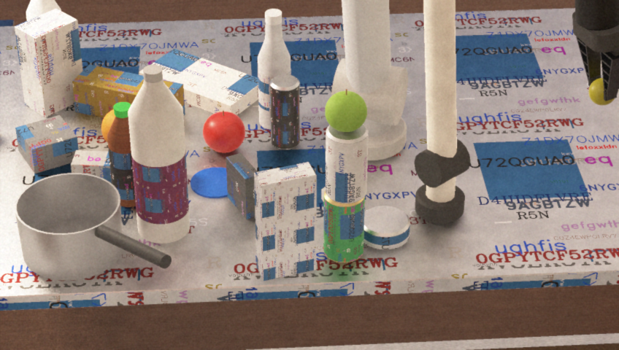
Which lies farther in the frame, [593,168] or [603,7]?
[593,168]

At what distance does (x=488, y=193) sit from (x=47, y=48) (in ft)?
2.786

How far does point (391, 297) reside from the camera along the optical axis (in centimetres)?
331.1

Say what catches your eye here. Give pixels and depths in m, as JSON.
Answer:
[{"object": "can", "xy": [346, 165], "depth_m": 2.252}]

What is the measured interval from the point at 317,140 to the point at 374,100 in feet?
0.547

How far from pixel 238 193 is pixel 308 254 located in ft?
0.673

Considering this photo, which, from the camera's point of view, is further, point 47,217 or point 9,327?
point 9,327

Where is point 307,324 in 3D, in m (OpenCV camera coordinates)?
(-0.004, 0.335, 3.234)

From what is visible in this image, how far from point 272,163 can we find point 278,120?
78 millimetres

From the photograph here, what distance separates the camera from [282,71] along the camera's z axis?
2.631 metres

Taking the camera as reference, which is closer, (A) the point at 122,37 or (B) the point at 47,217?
(B) the point at 47,217

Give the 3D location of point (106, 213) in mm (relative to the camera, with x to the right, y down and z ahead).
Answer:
(-342, 65, 2437)

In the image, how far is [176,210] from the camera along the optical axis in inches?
93.96

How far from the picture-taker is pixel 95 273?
2344 millimetres

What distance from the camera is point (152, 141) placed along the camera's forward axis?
2298 millimetres

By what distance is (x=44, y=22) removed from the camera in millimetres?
2680

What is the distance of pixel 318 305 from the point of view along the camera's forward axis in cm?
328.8

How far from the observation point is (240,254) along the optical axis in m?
2.391
